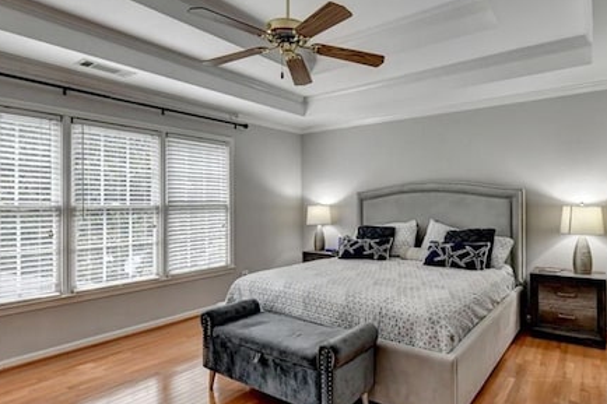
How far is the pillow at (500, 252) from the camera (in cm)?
396.1
